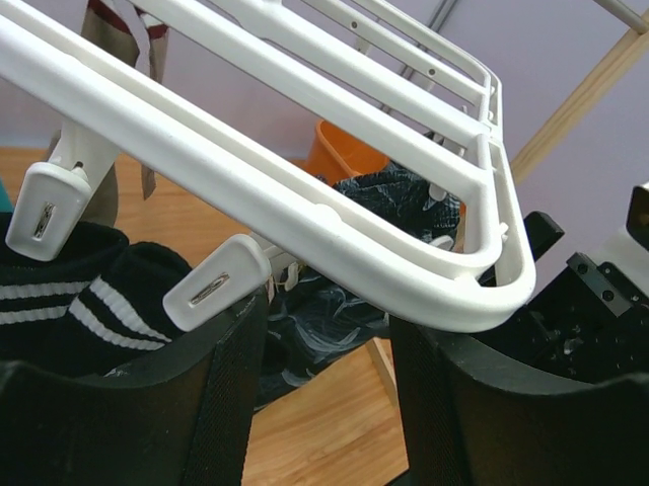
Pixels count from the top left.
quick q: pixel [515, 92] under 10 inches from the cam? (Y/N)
N
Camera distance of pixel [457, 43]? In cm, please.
It's 85.9 centimetres away.
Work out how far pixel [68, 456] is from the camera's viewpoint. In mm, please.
It's 41 millimetres away.
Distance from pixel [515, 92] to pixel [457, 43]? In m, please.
Just about 0.185 metres.
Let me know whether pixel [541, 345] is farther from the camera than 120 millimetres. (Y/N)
Y
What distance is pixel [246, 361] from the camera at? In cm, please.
The camera is 11.0 centimetres from pixel [246, 361].
